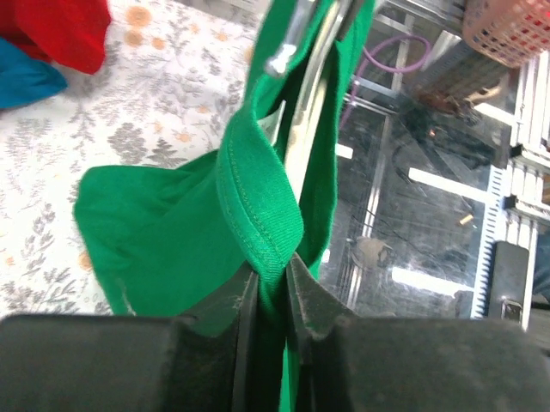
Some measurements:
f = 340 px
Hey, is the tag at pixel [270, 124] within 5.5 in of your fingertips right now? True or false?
True
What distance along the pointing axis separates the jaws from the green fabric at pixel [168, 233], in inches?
About 7.6 in
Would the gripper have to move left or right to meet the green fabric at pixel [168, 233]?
Left
